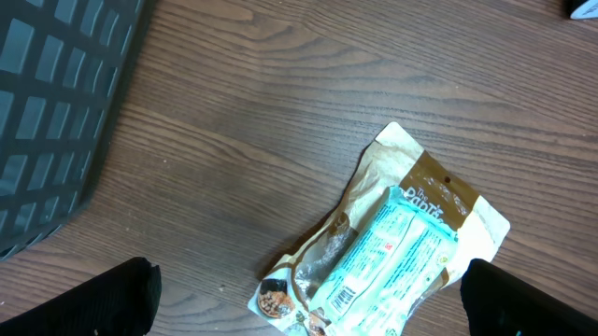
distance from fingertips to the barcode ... 18.1 cm
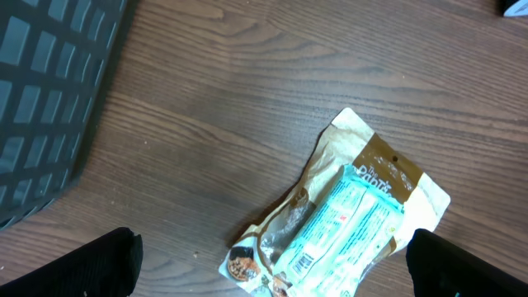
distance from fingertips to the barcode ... 18.1 cm
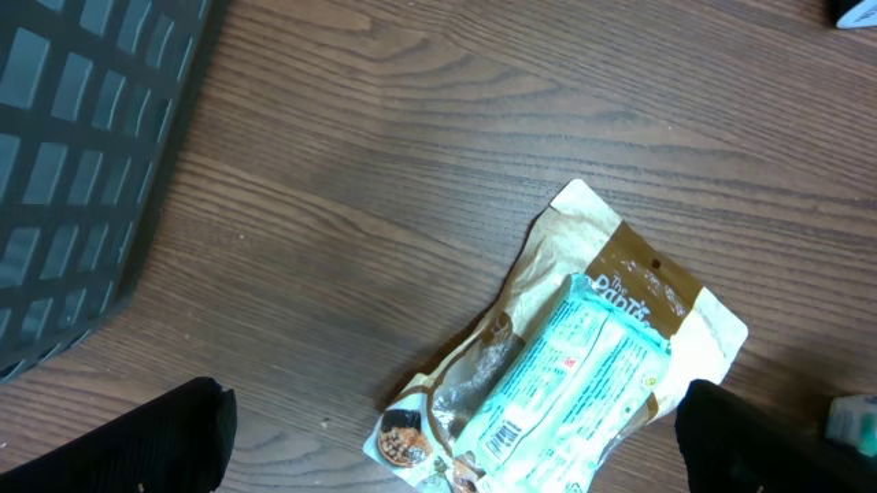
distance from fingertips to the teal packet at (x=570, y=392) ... 18.0 cm
